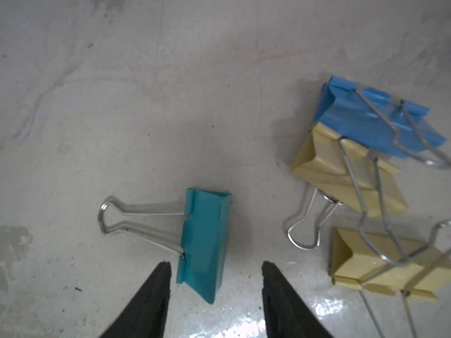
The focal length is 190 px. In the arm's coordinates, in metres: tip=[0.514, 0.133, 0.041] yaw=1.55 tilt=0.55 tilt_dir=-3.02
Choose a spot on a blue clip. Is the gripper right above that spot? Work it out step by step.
Blue clip: at (344, 111)
Where the gripper would land: (217, 272)
Offset right in the picture ≈ 0.060 m
Offset up in the picture ≈ 0.075 m
Picture right, in the arm's axes = (cos(yaw), sin(yaw)) = (cos(1.55), sin(1.55)) = (0.021, 1.000)
Picture up, in the arm's axes = (-sin(yaw), cos(yaw)) = (-1.000, 0.021)
Move = offset right * picture right + offset up * picture up = 0.060 * (0.021, 1.000) + 0.075 * (-1.000, 0.021) = (-0.074, 0.062) m
Goal = tip + move = (0.514, 0.133) + (-0.074, 0.062) = (0.440, 0.195) m
Distance to move = sqrt((-0.074)^2 + 0.062^2) = 0.097 m
Lined up (within 0.02 m)? 0.097 >= 0.02, so no
